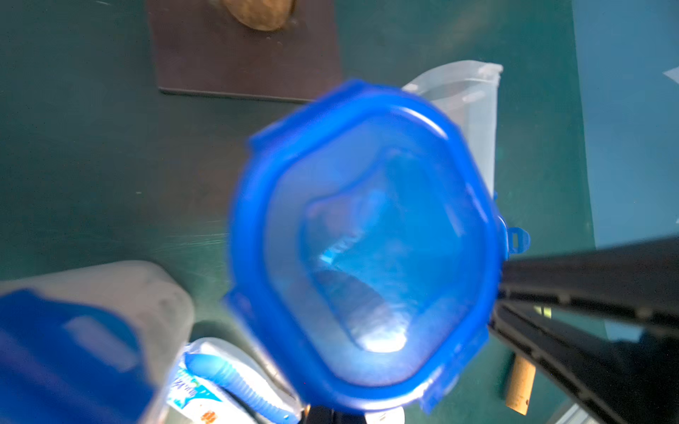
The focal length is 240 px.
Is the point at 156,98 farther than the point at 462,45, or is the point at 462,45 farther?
the point at 462,45

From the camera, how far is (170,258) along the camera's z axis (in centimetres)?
16.7

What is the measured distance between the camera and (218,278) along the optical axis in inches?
7.05

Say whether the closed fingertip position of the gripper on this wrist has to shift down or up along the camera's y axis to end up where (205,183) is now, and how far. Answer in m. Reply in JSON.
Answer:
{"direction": "up", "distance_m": 0.083}

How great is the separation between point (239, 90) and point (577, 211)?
52.2cm

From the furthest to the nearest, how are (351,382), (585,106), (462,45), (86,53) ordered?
(585,106)
(462,45)
(86,53)
(351,382)

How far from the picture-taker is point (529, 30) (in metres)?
0.328

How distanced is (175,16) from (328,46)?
0.113 metres

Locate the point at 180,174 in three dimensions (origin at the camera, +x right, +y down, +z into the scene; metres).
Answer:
(-0.109, -0.038, 0.168)

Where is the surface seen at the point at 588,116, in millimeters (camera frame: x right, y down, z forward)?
(421, -180, 396)

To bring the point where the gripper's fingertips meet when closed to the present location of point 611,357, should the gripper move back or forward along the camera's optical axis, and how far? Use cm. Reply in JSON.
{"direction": "back", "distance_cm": 2.1}

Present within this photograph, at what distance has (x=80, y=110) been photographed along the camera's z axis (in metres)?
0.147

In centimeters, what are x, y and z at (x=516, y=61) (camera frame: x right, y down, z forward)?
(24.3, -21.2, 31.7)

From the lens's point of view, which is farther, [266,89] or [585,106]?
[585,106]

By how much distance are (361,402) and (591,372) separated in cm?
7.2

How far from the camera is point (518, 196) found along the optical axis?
0.326 meters

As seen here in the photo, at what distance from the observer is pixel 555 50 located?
1.161 ft

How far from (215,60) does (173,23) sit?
0.102 feet

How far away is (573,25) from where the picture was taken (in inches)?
14.65

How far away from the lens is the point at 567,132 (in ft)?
1.221

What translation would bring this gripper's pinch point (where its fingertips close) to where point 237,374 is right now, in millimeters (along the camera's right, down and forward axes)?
(-70, 46, 77)

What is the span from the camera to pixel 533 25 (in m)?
0.330

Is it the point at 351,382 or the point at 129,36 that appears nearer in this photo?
the point at 351,382

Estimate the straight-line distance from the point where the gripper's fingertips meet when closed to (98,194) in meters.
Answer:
0.176

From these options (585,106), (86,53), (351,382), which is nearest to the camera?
(351,382)

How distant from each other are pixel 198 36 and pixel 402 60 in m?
0.184
